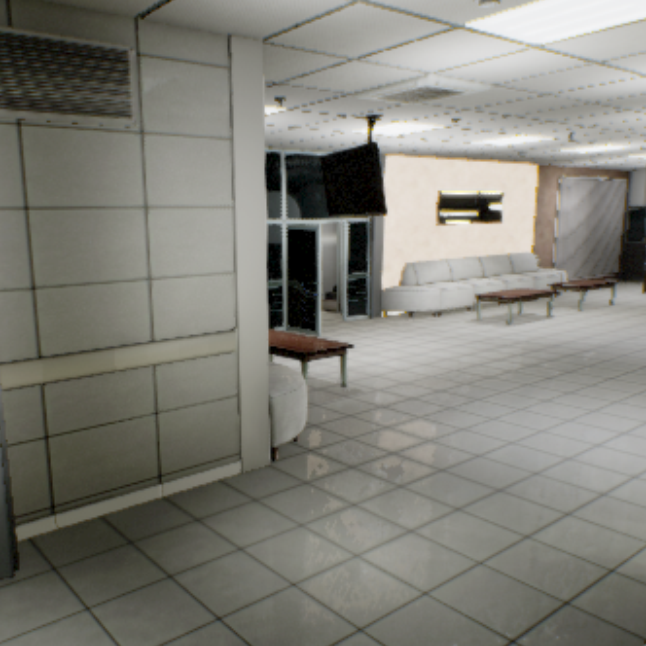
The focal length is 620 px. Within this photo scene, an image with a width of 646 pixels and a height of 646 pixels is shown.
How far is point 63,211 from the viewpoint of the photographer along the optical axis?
148 inches

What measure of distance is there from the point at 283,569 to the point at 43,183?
273 cm

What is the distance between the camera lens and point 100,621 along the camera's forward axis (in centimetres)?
298

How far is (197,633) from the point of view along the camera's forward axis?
294 centimetres

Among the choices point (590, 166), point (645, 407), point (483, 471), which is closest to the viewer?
point (483, 471)

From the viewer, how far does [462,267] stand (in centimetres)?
1491

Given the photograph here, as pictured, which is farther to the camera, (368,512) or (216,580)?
(368,512)

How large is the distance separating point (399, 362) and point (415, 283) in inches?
195

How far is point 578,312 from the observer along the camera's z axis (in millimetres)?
14053

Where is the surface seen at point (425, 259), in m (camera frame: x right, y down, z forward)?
(2.15, -1.36, 14.38)

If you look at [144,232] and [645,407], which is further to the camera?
[645,407]

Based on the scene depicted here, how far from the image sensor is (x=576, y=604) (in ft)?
11.1

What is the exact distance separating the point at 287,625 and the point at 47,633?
3.92 feet

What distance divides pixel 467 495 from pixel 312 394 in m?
2.99

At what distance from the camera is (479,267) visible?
1535 centimetres

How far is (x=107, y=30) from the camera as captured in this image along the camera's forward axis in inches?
152

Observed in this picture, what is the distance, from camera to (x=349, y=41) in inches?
190

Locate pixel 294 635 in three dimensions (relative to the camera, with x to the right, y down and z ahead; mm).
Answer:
(-150, 1531, 2980)

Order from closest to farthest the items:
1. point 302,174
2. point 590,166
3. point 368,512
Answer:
point 368,512 < point 302,174 < point 590,166

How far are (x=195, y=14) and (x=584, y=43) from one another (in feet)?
10.3

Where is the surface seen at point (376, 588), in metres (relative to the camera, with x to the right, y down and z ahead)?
(0.27, 1.46, 3.42)

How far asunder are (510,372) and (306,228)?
4431mm
